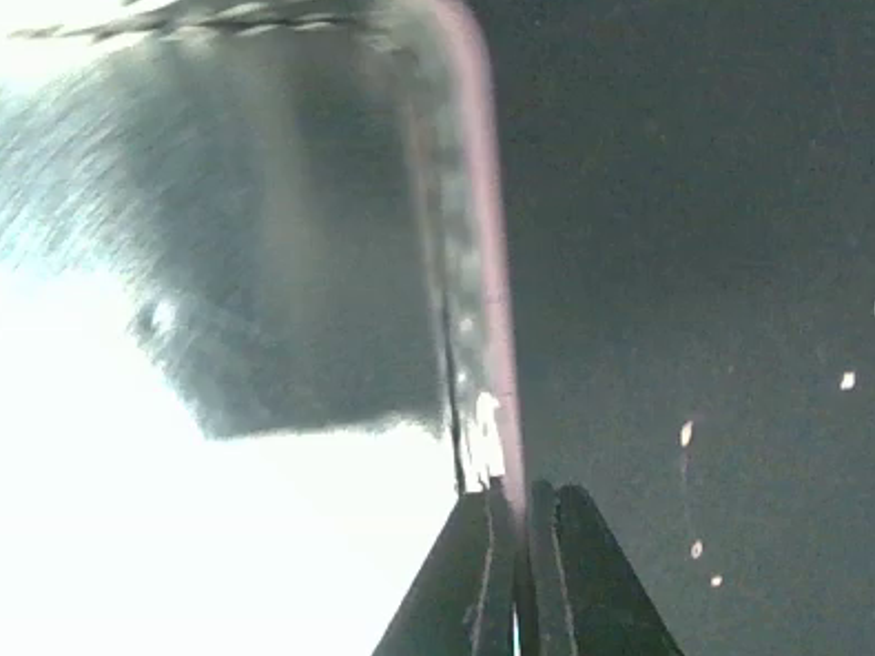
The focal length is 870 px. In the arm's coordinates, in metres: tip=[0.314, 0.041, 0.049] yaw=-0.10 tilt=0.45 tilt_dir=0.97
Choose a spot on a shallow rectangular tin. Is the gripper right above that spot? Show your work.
Shallow rectangular tin: at (156, 333)
Where the gripper would land: (465, 439)
Gap right in the image ≈ -0.044 m
Gap up in the image ≈ 0.019 m
Image right, in the arm's axes = (cos(yaw), sin(yaw)) = (cos(-0.10), sin(-0.10)) = (0.995, -0.100)
Image up, in the arm's axes = (-sin(yaw), cos(yaw)) = (0.100, 0.995)
Move = gap right × image right + gap up × image up = -0.044 × (0.995, -0.100) + 0.019 × (0.100, 0.995) = (-0.042, 0.023) m
New position = tip + move = (0.314, 0.041) + (-0.042, 0.023) = (0.272, 0.064) m
Length of the move = √((-0.042)² + 0.023²) = 0.048 m
Lined up (within 0.02 m)? 0.048 ≥ 0.02, so no
